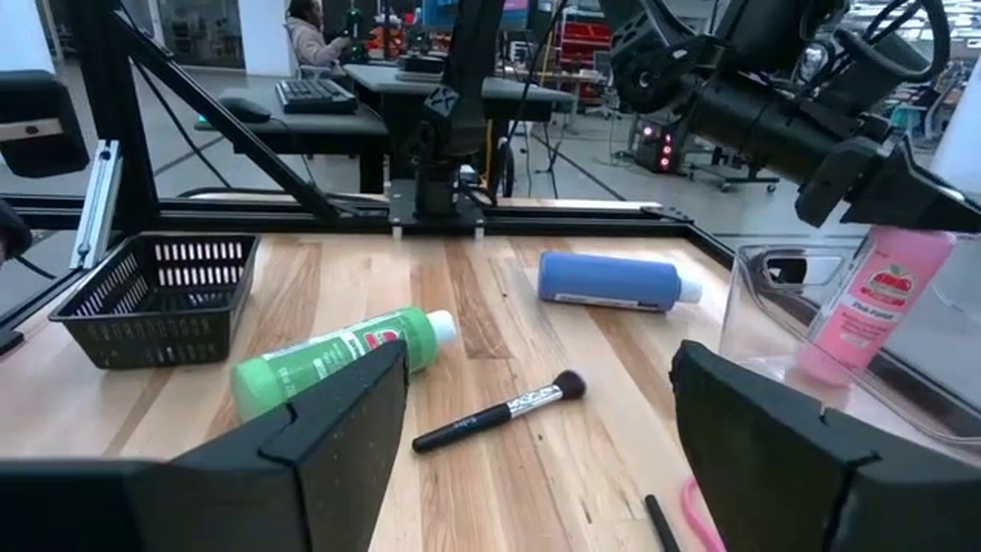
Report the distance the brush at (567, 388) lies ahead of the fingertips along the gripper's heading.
About 22.3 centimetres.

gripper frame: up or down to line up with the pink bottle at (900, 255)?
Down.

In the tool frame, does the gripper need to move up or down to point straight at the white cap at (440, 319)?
Down.

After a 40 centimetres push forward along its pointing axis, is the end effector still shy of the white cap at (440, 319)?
No.

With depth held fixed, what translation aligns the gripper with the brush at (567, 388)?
Right: 4.7 centimetres, down: 15.2 centimetres.

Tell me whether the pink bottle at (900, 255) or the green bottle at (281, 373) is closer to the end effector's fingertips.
The green bottle.

